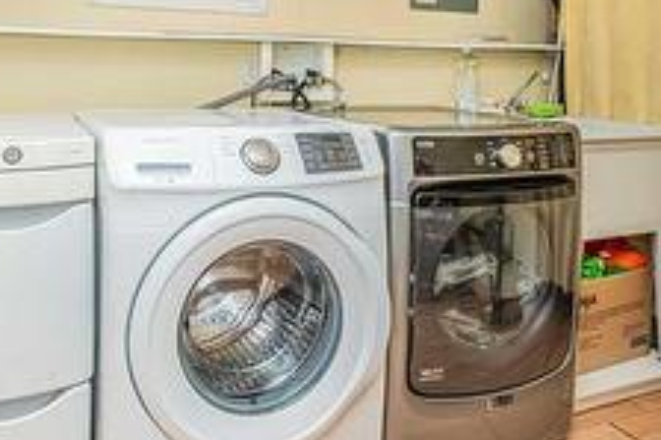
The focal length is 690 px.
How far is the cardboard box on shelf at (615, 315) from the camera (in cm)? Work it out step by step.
Edges: (616, 273), (616, 364)
Real size: about 30.4 cm
Size in pixels = 364 - 273 = 91 px
Distance = focal length * real size / size in pixels = 690 * 30.4 / 91 = 230.5 cm
